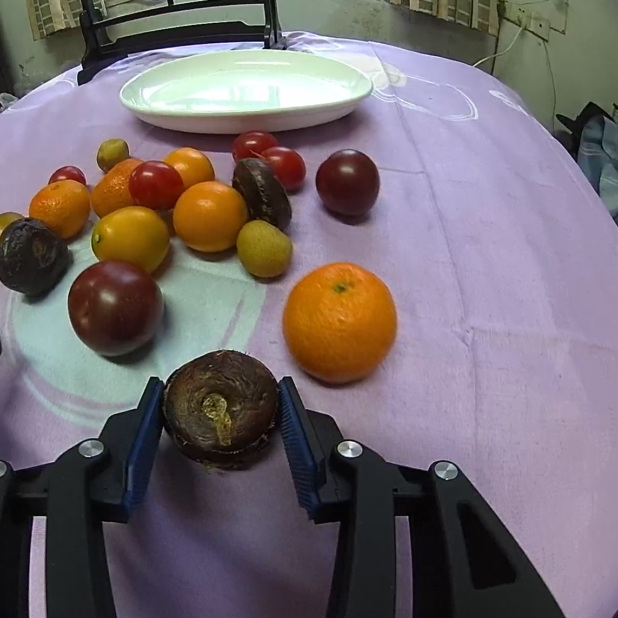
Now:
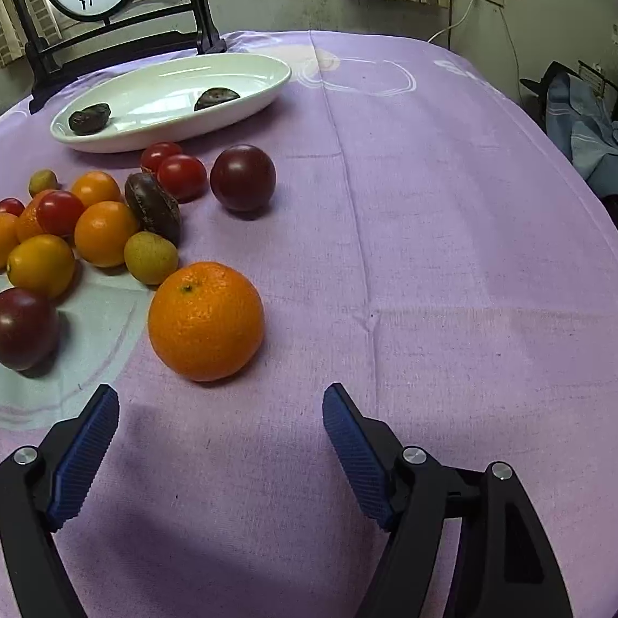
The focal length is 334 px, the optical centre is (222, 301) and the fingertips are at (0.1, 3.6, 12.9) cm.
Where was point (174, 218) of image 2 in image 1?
[289, 211]
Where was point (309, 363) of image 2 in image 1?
[422, 370]
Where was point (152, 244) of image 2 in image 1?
[273, 235]
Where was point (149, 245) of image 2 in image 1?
[271, 235]
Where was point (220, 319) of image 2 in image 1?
[376, 322]
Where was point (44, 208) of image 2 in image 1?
[141, 177]
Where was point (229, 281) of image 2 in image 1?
[377, 286]
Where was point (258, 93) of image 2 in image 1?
[346, 100]
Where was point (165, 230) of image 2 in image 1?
[278, 222]
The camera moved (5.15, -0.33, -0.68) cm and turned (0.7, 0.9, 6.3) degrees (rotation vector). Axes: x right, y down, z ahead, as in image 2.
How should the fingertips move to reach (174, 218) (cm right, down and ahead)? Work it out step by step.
Same point in image 1: (289, 211)
Lens distortion: small
Corrected for the turn = (289, 211) rotated by (-0.7, -0.9, -6.3) degrees = (273, 209)
Parallax in x = 273 − 174 = 99 px
Pixels from centre = 273 − 222 = 51 px
Depth = (focal length × move right − pixels from centre × move ahead) / parallax = (334 × 5.15 − 51 × (-0.68)) / 99 = (1720.1 − (-34.68)) / 99 = 1754.78 / 99 = 17.7 cm
Right of the camera ≈ -2.6 cm
Down from the camera ≈ -4.6 cm
Offset = (right, down, depth) − fingertips = (-2.6, -4.6, 17.7) − (0.1, 3.6, 12.9) = (-2.7, -8.2, 4.8) cm
Is that point where the fingertips would close? no
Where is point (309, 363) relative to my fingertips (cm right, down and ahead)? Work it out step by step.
Same point in image 1: (422, 370)
Lens distortion: too large to triangulate
Depth by eye ≈ 13.1 cm
Right of the camera ≈ 3.6 cm
Down from the camera ≈ 2.5 cm
Offset = (right, down, depth) − fingertips = (3.6, 2.5, 13.1) − (0.1, 3.6, 12.9) = (3.5, -1.1, 0.2) cm
Is that point where the fingertips would close? maybe
